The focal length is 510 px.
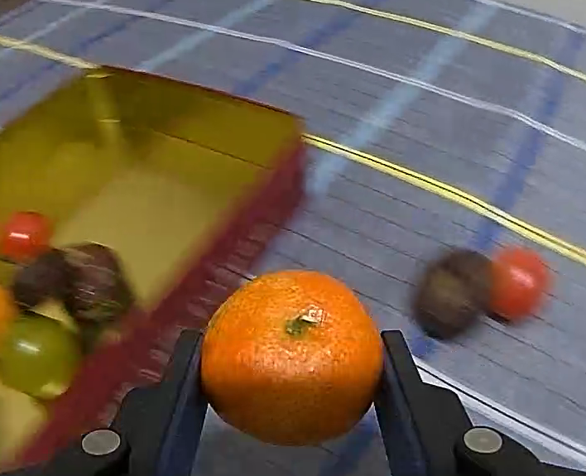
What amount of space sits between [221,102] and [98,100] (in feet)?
0.360

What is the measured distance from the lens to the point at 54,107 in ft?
1.003

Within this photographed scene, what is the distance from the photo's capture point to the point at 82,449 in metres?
0.074

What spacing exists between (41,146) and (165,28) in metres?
0.221

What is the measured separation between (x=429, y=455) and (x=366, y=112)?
11.75 inches

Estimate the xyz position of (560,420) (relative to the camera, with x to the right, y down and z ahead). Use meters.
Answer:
(0.117, 0.081, 0.191)

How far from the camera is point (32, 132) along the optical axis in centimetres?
29.9

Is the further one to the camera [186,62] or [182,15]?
[182,15]

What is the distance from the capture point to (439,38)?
0.426m

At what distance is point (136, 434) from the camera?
0.268ft

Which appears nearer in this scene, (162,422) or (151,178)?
(162,422)

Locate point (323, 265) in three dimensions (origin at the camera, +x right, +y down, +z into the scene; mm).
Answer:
(15, 14, 258)

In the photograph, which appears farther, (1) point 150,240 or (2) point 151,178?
(2) point 151,178

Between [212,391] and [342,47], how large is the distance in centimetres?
37.3

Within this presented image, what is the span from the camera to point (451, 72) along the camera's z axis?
383 mm

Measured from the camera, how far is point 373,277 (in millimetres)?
251

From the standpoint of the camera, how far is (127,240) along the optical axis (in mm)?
275
